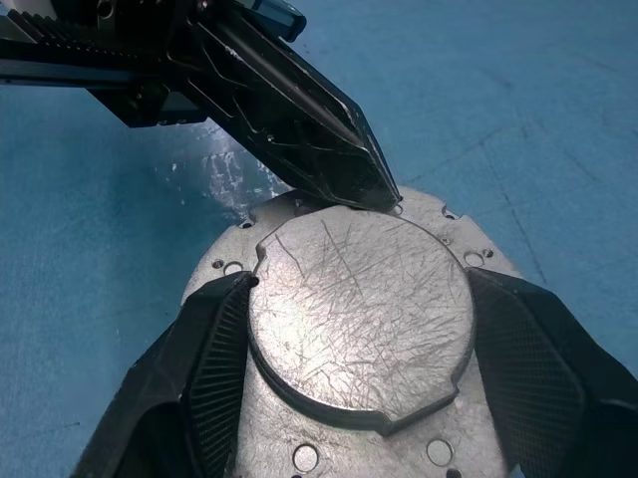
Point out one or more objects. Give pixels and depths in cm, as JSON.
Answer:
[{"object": "lid", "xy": [358, 309], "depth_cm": 9.0}]

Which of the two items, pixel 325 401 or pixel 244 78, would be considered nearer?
pixel 325 401

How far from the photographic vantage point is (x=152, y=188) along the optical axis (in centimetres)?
17.4

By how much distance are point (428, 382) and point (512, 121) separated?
0.535 feet

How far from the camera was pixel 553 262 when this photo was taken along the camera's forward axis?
15.2 centimetres

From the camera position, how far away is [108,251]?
0.16 metres

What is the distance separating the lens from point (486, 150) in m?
0.18

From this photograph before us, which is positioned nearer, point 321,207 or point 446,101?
point 321,207

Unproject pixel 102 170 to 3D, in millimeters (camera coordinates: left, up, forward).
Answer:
(98, 32, 180)

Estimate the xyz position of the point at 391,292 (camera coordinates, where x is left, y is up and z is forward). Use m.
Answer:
(-0.018, -0.012, 0.092)

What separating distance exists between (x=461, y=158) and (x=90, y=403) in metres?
0.17

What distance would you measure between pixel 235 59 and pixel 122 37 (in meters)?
0.03

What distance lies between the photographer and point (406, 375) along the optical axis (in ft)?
0.26

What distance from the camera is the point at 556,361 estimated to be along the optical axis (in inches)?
2.52

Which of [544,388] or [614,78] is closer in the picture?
[544,388]

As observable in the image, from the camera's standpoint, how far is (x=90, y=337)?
0.447 feet

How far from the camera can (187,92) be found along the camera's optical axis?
0.11 meters

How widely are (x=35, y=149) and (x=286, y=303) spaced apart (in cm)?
17.1
